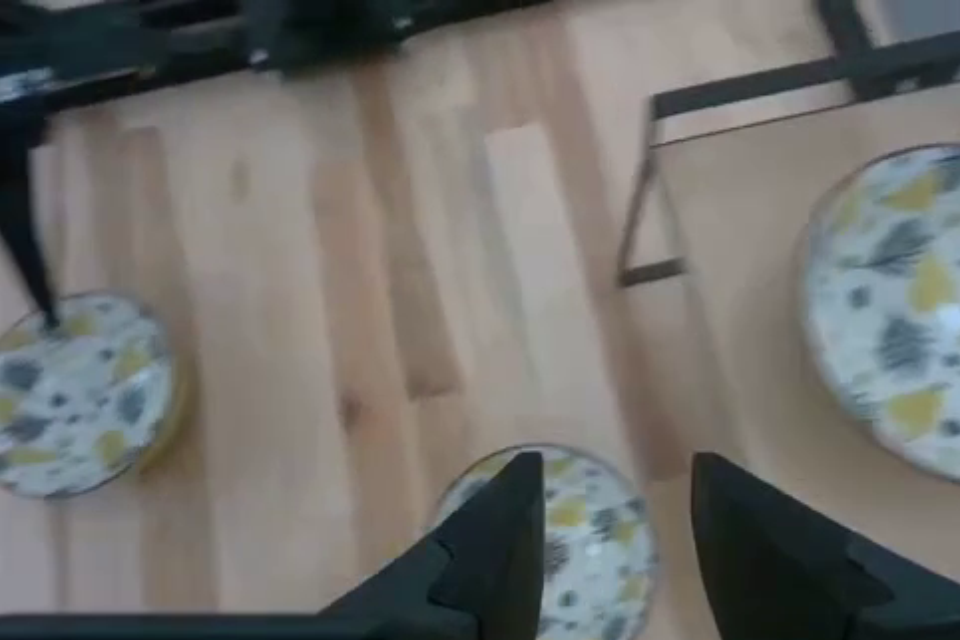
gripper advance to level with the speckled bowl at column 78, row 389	283 millimeters
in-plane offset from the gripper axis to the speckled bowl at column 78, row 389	left: 319 millimeters and down: 106 millimeters
